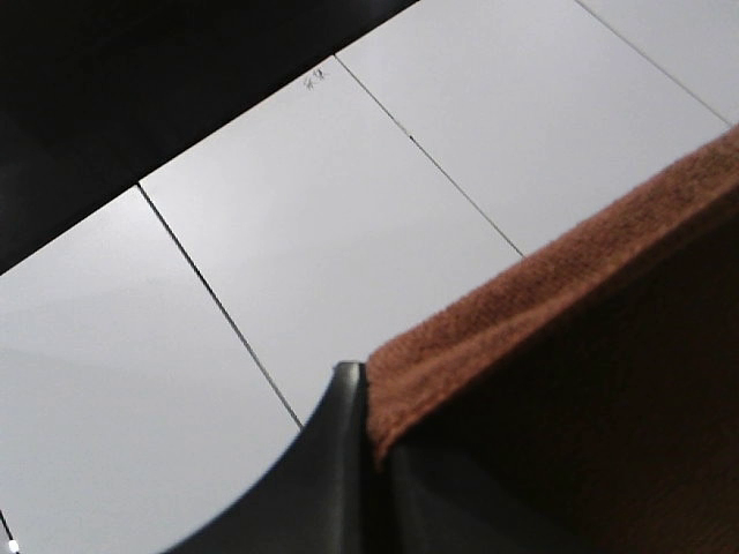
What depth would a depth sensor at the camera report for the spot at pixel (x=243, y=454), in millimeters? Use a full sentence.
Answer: The distance between the lens and the spot at pixel (x=243, y=454) is 725 millimetres.
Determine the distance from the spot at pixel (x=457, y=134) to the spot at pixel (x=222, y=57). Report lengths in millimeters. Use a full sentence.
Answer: The estimated distance from the spot at pixel (x=222, y=57) to the spot at pixel (x=457, y=134) is 1695 millimetres.
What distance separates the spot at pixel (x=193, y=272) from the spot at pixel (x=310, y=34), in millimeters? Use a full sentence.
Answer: The direct distance between the spot at pixel (x=193, y=272) and the spot at pixel (x=310, y=34) works out to 1746 millimetres.
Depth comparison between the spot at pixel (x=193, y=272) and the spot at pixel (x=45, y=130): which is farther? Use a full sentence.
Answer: Of the spot at pixel (x=193, y=272) and the spot at pixel (x=45, y=130), the one farther from the camera is the spot at pixel (x=45, y=130).
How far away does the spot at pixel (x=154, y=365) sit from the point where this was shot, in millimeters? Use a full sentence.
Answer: The distance between the lens and the spot at pixel (x=154, y=365) is 777 millimetres.
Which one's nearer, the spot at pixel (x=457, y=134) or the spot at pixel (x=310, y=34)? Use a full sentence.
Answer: For the spot at pixel (x=457, y=134) versus the spot at pixel (x=310, y=34), closer to the camera is the spot at pixel (x=457, y=134).
